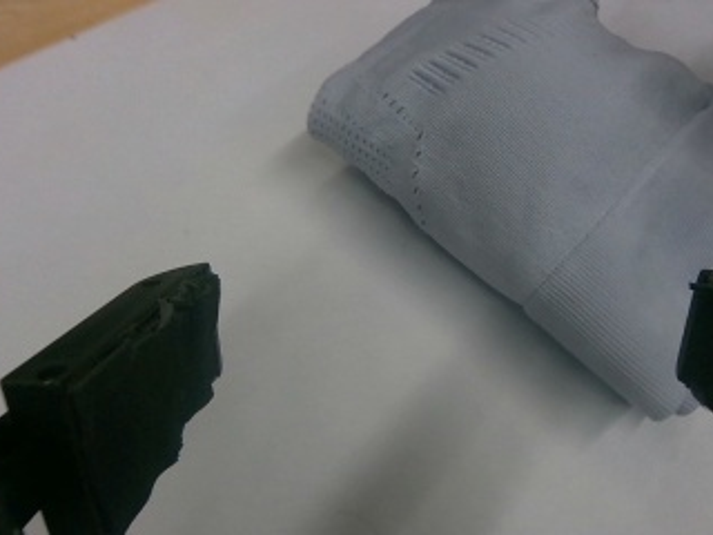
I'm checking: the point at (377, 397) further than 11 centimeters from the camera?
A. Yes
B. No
A.

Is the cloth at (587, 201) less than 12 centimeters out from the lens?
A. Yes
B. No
B.

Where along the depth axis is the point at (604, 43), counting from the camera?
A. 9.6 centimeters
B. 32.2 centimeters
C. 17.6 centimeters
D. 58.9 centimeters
C.

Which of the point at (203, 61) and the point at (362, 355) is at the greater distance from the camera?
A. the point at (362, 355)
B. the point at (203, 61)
B.

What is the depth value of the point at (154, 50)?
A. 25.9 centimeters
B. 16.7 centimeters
A.

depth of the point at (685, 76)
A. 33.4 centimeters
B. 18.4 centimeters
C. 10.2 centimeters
B.

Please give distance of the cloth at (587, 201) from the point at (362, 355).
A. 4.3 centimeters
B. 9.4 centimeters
B.

